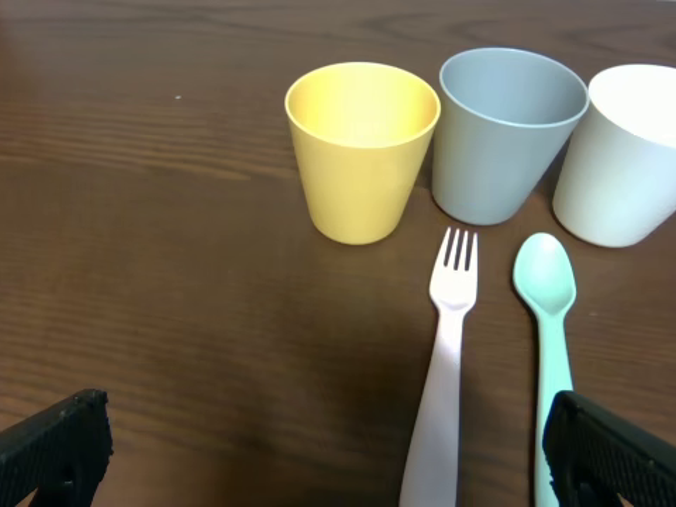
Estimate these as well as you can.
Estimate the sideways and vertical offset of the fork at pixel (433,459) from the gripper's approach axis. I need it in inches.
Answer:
1.9 right and 3.6 down
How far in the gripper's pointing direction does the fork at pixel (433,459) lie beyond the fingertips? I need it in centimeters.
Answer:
6.5
